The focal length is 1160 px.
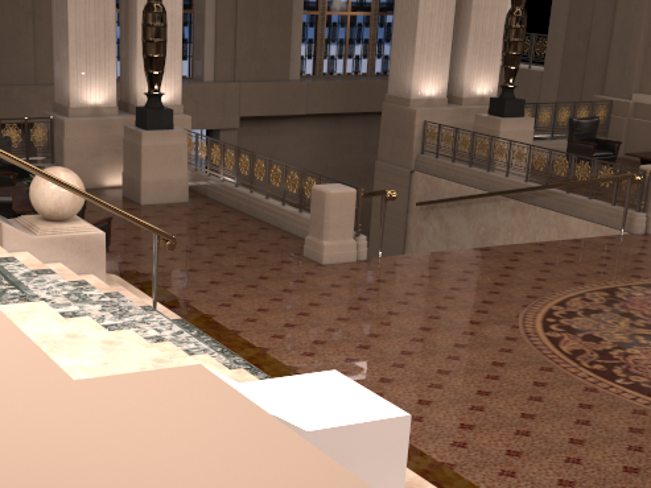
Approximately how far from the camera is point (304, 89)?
2598 centimetres

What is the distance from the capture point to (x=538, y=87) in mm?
24584

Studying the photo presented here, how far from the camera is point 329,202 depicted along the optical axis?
42.9 ft

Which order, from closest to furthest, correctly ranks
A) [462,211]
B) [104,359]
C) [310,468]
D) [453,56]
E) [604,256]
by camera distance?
1. [310,468]
2. [104,359]
3. [604,256]
4. [462,211]
5. [453,56]

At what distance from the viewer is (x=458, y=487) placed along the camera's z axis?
24.6 ft

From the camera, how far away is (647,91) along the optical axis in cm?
2200

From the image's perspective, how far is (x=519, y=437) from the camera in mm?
8419

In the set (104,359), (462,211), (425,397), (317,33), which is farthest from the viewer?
(317,33)

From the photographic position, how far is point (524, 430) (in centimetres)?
855

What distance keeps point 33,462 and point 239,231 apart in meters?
9.52

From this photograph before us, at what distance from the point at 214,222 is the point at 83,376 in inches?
346

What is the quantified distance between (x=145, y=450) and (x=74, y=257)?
5290 millimetres

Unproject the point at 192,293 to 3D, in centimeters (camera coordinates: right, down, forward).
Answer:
(-134, 49, 1172)

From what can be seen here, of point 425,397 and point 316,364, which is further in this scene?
point 316,364

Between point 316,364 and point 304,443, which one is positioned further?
point 316,364

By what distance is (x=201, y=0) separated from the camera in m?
25.0

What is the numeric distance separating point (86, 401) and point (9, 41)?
716 inches

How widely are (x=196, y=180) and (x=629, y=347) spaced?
26.1ft

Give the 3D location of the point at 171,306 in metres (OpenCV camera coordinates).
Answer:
(-1.49, 0.59, 11.21)

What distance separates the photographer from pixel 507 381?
960 centimetres

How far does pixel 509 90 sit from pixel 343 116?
28.7ft

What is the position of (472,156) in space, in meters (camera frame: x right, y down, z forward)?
(2.22, -1.29, 18.54)

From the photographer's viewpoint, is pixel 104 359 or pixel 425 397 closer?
pixel 104 359
